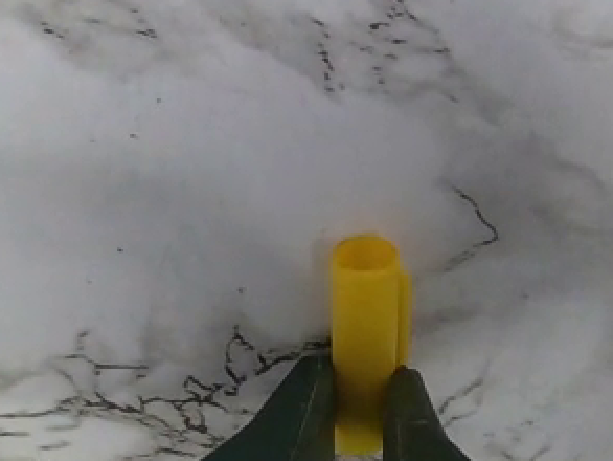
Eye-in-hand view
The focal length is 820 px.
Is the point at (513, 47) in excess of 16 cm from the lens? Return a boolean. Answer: false
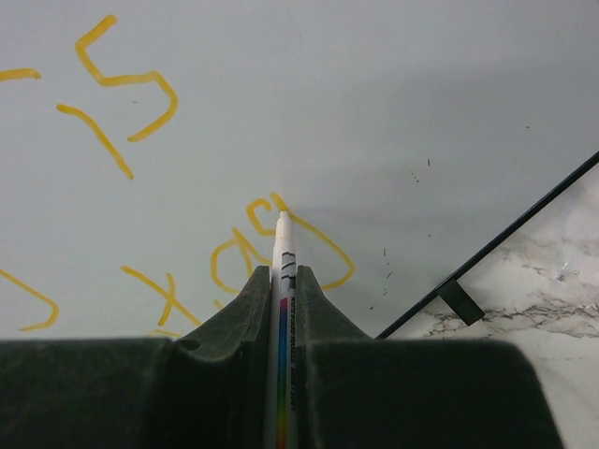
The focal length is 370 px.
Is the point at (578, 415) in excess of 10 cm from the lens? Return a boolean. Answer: true
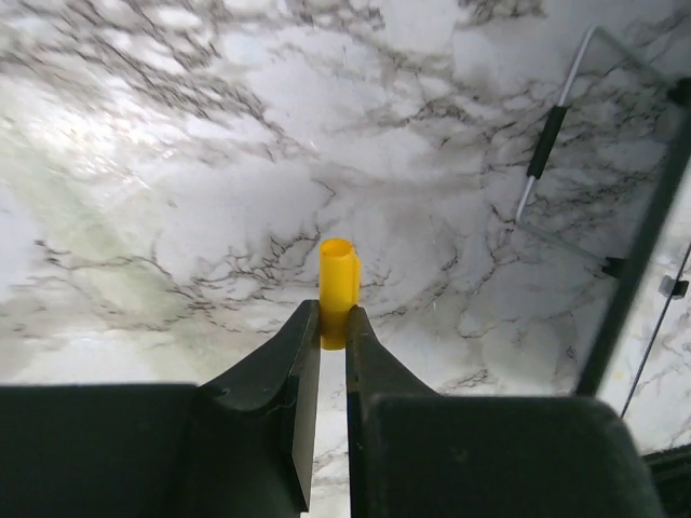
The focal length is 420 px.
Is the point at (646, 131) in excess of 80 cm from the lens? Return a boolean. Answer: false
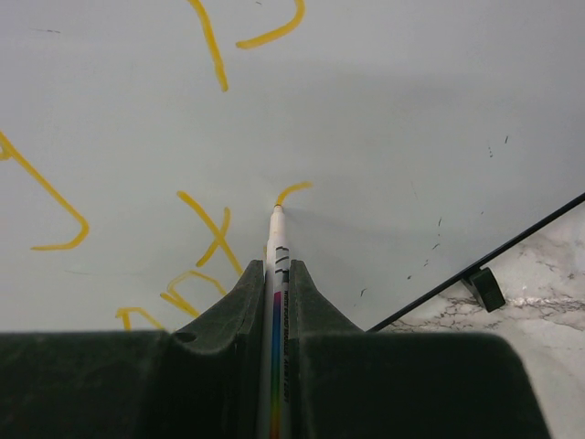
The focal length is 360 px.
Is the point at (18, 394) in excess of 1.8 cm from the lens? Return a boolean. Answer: true
